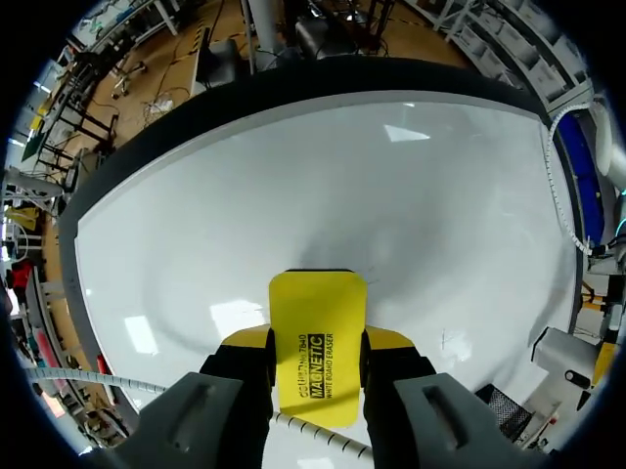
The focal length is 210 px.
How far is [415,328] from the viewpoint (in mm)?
150

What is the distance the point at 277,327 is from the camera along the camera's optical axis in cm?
9.0

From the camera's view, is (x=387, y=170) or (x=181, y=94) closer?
(x=387, y=170)

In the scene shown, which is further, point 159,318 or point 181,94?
point 181,94

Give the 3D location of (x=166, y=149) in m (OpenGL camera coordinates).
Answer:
(-0.153, 0.090, -0.152)

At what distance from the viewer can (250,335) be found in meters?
0.084

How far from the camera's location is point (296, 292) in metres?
0.091

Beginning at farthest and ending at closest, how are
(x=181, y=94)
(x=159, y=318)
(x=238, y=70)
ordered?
(x=181, y=94), (x=238, y=70), (x=159, y=318)

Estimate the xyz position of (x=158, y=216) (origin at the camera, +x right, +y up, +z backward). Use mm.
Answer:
(-148, 21, -149)

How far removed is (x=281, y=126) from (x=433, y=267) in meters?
0.173

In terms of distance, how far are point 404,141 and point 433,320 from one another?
0.159 m

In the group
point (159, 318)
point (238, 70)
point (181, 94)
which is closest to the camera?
point (159, 318)

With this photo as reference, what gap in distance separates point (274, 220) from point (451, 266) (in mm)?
153

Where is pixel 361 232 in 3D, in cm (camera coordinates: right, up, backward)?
(3.2, 0.5, -15.1)

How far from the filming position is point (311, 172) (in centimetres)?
15.2

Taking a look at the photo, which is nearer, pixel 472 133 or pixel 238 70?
pixel 472 133

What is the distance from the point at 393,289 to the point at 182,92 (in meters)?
1.620

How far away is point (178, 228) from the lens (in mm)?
149

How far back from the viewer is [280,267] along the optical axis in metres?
0.150

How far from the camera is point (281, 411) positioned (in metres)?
0.085

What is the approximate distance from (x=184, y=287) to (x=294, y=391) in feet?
0.412

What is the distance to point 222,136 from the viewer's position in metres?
0.152

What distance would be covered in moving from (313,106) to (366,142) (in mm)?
57
